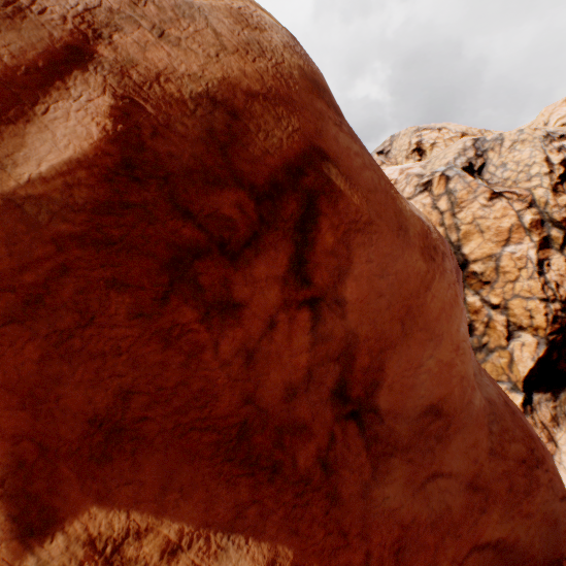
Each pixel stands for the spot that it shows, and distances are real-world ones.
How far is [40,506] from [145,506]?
0.76 metres

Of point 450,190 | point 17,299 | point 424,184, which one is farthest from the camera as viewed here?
point 424,184

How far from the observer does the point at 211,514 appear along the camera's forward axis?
3059 mm

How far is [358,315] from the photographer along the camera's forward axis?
12.4ft

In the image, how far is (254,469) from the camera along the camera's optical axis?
3.29 m

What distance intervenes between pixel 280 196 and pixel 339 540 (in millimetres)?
3550

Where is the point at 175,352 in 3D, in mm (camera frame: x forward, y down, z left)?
(2994, 609, 948)

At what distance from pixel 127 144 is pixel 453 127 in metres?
76.7

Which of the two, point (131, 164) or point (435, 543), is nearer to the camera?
point (131, 164)

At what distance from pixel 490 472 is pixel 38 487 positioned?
19.2 ft

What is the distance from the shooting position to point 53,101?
2.62m

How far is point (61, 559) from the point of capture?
2647mm

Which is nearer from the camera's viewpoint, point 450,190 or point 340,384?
point 340,384

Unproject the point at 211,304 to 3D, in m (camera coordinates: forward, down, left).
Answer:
(3.04, 0.19, 0.64)

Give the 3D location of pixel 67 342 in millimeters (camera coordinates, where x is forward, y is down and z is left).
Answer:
(2704, 470, 1707)

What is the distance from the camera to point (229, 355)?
3.15 metres

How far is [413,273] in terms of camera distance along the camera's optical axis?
4150 mm

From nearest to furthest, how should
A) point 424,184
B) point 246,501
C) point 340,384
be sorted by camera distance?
point 246,501
point 340,384
point 424,184

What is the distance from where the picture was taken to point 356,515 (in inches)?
142

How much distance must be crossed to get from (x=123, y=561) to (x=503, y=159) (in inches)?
1086

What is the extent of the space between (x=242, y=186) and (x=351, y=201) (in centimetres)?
122

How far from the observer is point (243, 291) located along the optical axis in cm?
314

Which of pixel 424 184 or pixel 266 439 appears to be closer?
pixel 266 439
